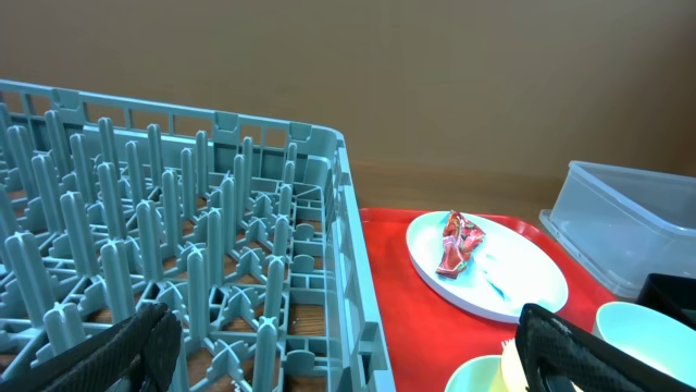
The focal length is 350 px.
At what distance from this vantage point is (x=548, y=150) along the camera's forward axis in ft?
2.347

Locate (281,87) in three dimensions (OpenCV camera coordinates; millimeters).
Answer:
(-107, -173, 559)

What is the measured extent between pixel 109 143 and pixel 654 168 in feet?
3.406

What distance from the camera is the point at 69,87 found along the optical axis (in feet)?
1.656

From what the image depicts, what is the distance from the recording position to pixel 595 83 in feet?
2.149

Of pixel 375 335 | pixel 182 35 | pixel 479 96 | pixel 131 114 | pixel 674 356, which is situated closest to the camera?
pixel 375 335

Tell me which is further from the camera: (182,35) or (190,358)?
(182,35)

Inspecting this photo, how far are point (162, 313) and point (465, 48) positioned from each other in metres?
0.611

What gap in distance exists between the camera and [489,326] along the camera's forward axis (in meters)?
0.341

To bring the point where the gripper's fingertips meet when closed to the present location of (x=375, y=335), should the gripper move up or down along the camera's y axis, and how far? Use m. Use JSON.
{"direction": "down", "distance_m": 0.043}

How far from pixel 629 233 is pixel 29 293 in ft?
1.908

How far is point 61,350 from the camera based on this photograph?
18.0cm

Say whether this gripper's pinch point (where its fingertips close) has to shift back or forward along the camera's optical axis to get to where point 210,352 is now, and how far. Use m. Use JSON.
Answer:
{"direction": "forward", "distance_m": 0.158}

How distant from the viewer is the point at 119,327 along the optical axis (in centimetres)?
7.6

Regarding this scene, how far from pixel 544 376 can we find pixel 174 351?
0.307 ft

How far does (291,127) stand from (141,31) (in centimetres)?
25.8

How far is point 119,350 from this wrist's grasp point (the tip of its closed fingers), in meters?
0.052

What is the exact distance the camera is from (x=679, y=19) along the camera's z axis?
0.620 metres

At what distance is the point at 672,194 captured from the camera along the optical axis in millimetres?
570

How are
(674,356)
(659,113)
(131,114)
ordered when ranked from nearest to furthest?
(674,356) → (131,114) → (659,113)

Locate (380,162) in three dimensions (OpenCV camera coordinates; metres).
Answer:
(0.058, -0.063, 0.656)

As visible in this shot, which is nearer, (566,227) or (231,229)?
(231,229)

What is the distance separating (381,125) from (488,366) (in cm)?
45.0

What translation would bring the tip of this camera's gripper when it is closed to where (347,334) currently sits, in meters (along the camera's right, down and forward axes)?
(0.000, 0.056, 0.135)

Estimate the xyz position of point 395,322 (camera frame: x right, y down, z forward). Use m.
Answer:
(0.043, 0.116, 0.324)

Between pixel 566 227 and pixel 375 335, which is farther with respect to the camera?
pixel 566 227

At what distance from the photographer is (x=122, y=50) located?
0.492 m
